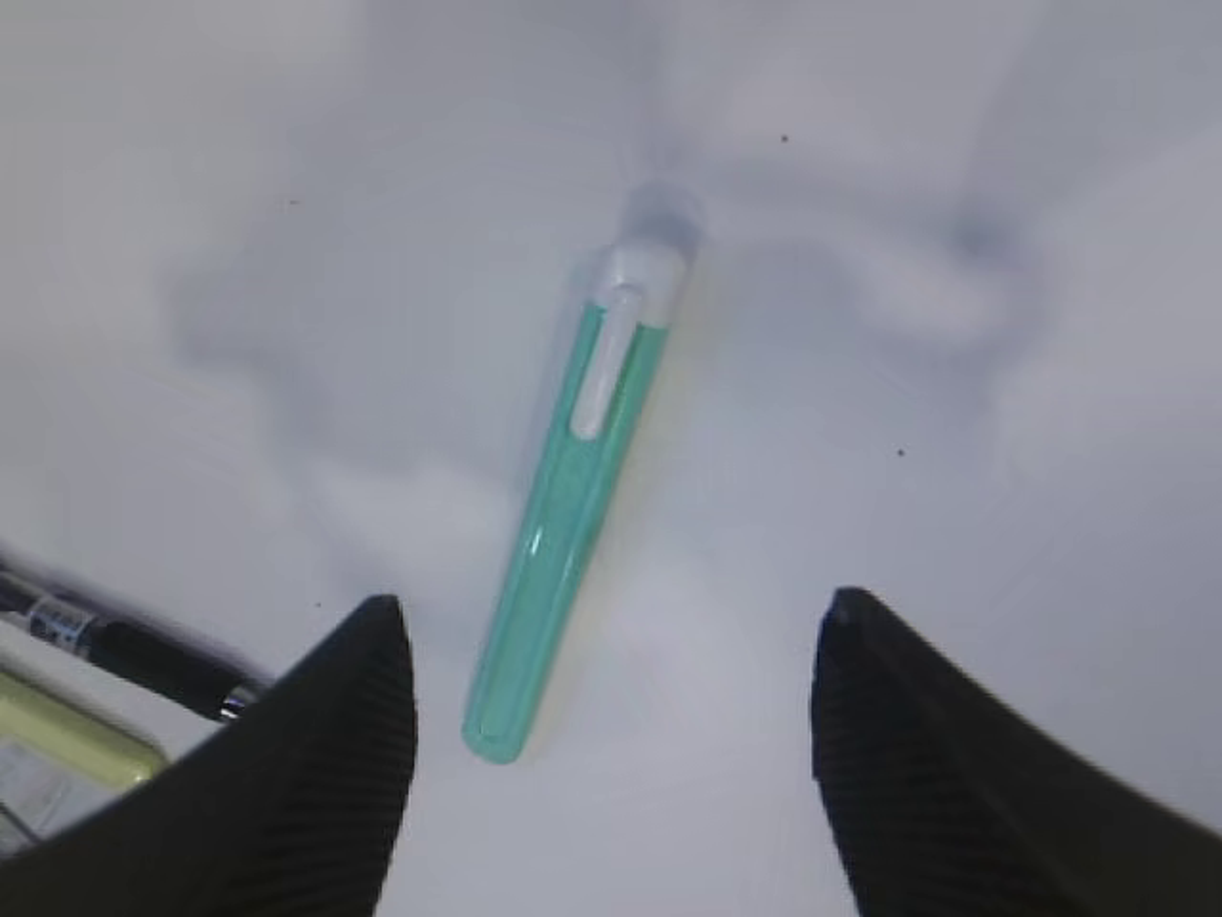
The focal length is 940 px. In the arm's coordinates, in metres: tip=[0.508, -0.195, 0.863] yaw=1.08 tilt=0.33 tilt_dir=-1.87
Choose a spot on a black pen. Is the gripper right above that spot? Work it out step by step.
Black pen: pixel (125, 648)
Going straight down, the gripper lands at: (712, 401)
Error right in the picture ≈ -0.141 m
Error up in the picture ≈ -0.082 m
Picture right, in the arm's axes = (cos(yaw), sin(yaw)) = (cos(1.08), sin(1.08)) = (0.471, 0.882)
Picture up, in the arm's axes = (-sin(yaw), cos(yaw)) = (-0.882, 0.471)
Move = error right × picture right + error up × picture up = -0.141 × (0.471, 0.882) + (-0.082) × (-0.882, 0.471) = (0.006, -0.163) m
Target = tip + move = (0.508, -0.195) + (0.006, -0.163) = (0.514, -0.358) m
Length of the move = √(0.006² + (-0.163)²) = 0.163 m
Lined up (within 0.02 m)? 0.163 ≥ 0.02, so no
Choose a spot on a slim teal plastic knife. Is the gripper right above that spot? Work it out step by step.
Slim teal plastic knife: pixel (625, 319)
Going straight down, the gripper lands at: (712, 401)
Error right in the picture ≈ -0.013 m
Error up in the picture ≈ 0.019 m
Picture right, in the arm's axes = (cos(yaw), sin(yaw)) = (cos(1.08), sin(1.08)) = (0.471, 0.882)
Picture up, in the arm's axes = (-sin(yaw), cos(yaw)) = (-0.882, 0.471)
Move = error right × picture right + error up × picture up = -0.013 × (0.471, 0.882) + 0.019 × (-0.882, 0.471) = (-0.023, -0.003) m
Target = tip + move = (0.508, -0.195) + (-0.023, -0.003) = (0.485, -0.198) m
Length of the move = √((-0.023)² + (-0.003)²) = 0.023 m
Lined up (within 0.02 m)? 0.023 ≥ 0.02, so no
